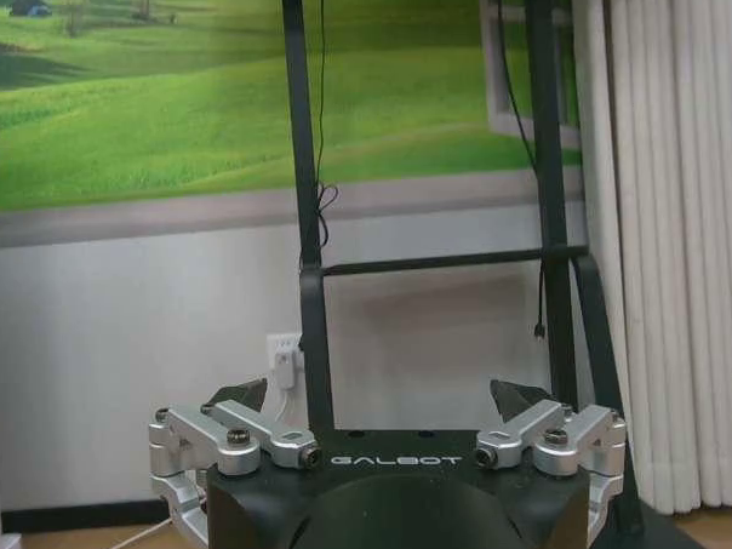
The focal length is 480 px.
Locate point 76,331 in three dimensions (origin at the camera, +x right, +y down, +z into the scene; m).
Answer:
(-0.684, 0.135, 1.100)

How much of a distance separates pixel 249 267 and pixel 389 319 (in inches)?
13.82

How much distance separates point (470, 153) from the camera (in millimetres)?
1113

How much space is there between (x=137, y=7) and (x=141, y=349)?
795 mm

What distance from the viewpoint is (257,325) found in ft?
3.646

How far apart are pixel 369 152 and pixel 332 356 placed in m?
0.486

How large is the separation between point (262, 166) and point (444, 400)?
696mm

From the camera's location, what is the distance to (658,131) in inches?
38.40

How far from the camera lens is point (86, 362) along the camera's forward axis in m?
1.103

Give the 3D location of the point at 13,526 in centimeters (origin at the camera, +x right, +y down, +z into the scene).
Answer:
(-82.8, 59.4, 108.6)

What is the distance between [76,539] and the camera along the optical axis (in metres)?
1.061

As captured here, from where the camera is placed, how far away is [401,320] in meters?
1.118

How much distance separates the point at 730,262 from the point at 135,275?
129.5 centimetres

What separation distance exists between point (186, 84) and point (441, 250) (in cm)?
70.8

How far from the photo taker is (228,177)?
1100 mm

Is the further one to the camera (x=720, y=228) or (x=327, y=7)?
(x=327, y=7)

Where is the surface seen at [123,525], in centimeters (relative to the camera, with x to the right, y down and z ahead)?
(-57.9, 59.8, 110.3)

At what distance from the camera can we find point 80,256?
1.095 meters

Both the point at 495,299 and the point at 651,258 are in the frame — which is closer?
the point at 651,258

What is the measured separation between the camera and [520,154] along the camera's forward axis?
3.666 ft

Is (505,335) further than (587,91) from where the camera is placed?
Yes
